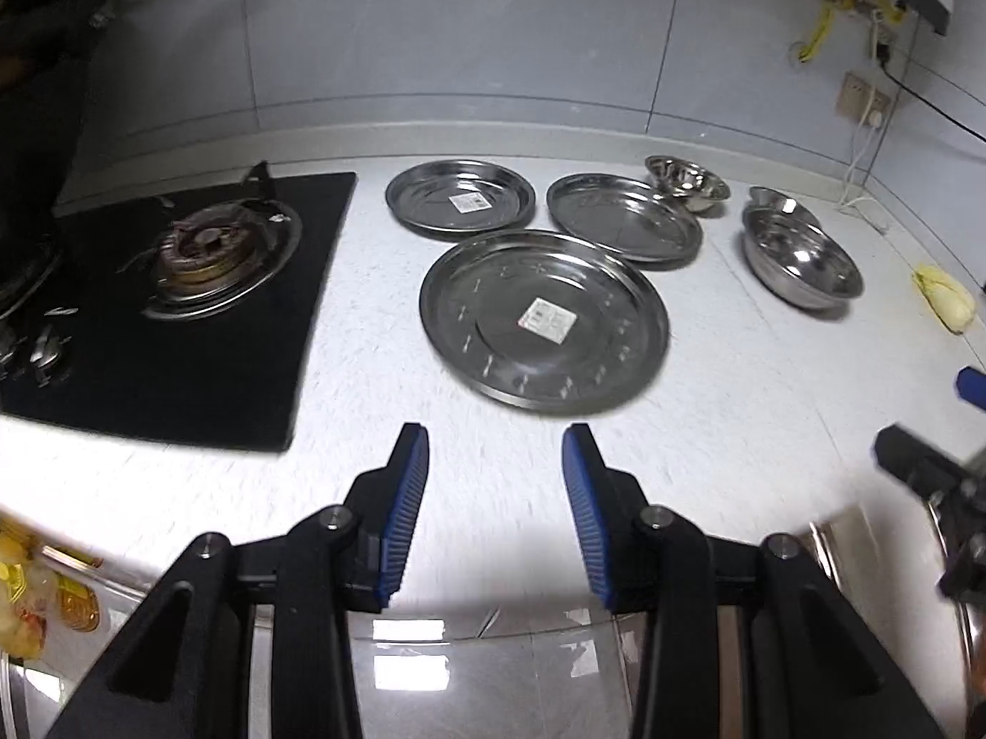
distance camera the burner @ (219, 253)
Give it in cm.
About 36.0 centimeters.
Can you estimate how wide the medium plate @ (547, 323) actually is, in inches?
8.2 inches or so.
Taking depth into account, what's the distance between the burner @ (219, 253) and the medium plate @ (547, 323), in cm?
Looks like 32.0 centimeters.
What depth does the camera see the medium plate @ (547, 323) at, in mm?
That's 368 millimeters.
